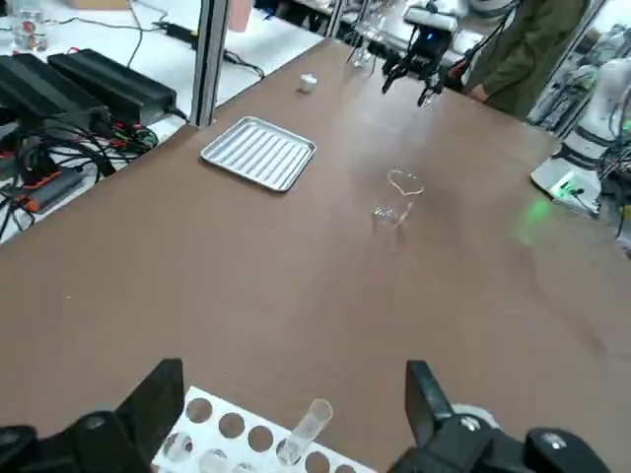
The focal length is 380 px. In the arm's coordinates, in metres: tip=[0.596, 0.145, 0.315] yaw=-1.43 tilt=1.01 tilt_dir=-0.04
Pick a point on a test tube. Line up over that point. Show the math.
Test tube: pixel (318, 414)
Going straight down, the gripper lands: below the image
Offset right in the image ~ 0.052 m
Offset up in the image ~ 0.056 m
Image right, in the arm's axes = (cos(yaw), sin(yaw)) = (cos(-1.43), sin(-1.43)) = (0.140, -0.990)
Image up, in the arm's axes = (-sin(yaw), cos(yaw)) = (0.990, 0.140)
Move = offset right * image right + offset up * image up = 0.052 * (0.140, -0.990) + 0.056 * (0.990, 0.140) = (0.063, -0.044) m
Goal = tip + move = (0.596, 0.145) + (0.063, -0.044) = (0.659, 0.101) m
Length of the move = sqrt(0.063**2 + (-0.044)**2) = 0.077 m
Lined up to begin with (within 0.02 m)? 0.077 >= 0.02, so no
